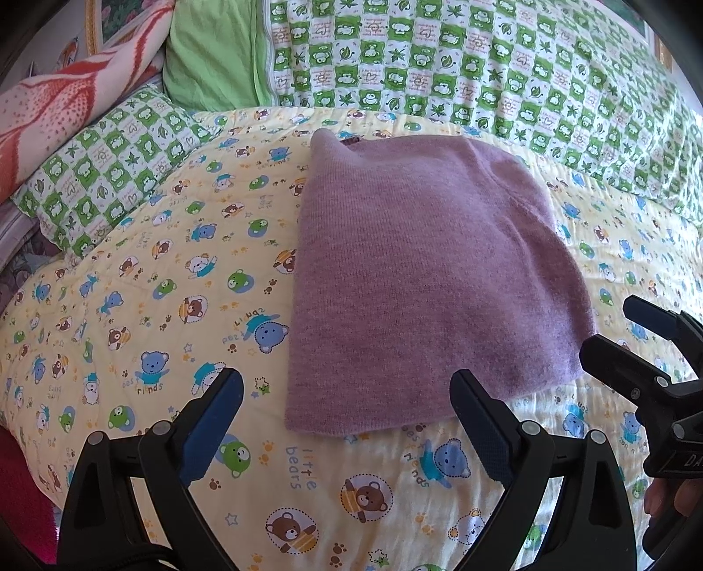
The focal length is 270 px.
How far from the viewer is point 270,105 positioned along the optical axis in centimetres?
40.8

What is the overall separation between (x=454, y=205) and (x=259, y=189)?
239mm

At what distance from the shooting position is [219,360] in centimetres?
18.4

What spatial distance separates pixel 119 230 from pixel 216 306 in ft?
0.828

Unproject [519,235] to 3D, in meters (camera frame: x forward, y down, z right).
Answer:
(0.166, -0.042, 0.126)

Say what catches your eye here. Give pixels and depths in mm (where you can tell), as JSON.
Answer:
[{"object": "matching pillow", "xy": [101, 167]}, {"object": "green checkered blanket", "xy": [483, 66]}, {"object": "yellow bear-print quilt", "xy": [154, 286], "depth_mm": 229}, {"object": "purple knit garment", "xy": [417, 272], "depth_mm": 150}]

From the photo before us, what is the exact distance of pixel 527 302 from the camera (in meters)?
0.145

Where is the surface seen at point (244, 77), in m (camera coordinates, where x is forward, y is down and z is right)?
(0.357, -0.403, -0.191)

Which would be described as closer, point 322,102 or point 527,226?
point 527,226

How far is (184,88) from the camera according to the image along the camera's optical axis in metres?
0.366

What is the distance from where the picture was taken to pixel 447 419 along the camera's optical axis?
0.513ft

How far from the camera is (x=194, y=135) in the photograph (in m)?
0.363

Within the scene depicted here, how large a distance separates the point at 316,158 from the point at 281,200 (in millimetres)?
88

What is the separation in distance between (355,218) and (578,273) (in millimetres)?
166

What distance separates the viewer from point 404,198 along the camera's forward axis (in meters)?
0.179

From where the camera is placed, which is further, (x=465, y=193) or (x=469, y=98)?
(x=469, y=98)

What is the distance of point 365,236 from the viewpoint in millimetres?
165

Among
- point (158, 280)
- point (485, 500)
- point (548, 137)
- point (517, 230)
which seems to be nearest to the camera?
point (485, 500)
